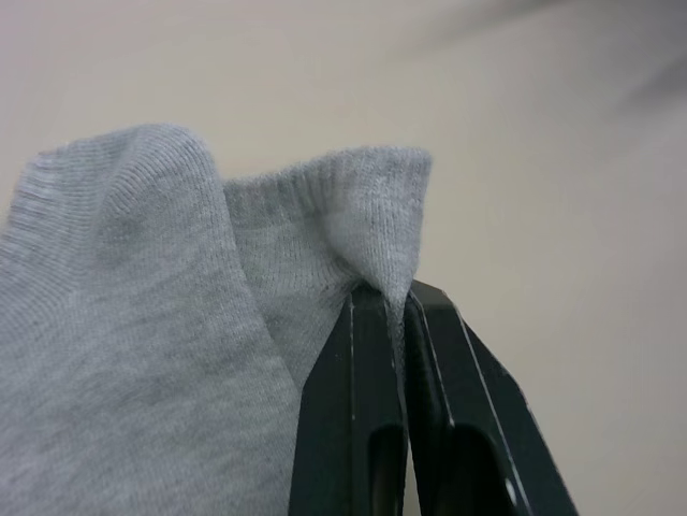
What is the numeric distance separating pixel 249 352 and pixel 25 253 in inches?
2.19

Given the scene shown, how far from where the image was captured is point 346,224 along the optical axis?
8.7cm

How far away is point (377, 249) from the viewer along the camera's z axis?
0.081 metres

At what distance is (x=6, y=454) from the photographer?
7.6cm

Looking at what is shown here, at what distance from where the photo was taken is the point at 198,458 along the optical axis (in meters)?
0.078

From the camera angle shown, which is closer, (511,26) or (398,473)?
(398,473)

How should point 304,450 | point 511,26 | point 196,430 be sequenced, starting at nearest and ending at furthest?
point 304,450, point 196,430, point 511,26

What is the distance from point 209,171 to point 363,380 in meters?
0.062

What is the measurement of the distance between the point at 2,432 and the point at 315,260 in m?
0.068

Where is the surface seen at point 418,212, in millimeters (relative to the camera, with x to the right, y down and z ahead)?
(15, -9, 87)

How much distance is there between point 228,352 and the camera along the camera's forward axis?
0.086 m

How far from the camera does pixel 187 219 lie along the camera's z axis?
94mm

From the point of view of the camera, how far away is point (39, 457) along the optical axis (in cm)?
7.7

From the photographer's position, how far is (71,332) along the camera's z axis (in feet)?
0.290

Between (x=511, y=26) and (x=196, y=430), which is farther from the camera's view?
(x=511, y=26)

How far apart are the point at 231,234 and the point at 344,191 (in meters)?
0.027

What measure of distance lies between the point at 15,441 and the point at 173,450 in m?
0.029

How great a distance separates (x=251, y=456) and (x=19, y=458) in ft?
0.140

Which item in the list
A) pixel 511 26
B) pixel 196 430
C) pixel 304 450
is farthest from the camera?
pixel 511 26

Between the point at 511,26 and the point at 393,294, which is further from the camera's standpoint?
the point at 511,26

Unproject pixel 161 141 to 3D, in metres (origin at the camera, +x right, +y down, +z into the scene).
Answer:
(-0.042, -0.027, 0.098)

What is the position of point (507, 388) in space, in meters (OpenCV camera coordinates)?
(0.024, 0.019, 0.062)

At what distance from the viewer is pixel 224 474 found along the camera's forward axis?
76 millimetres
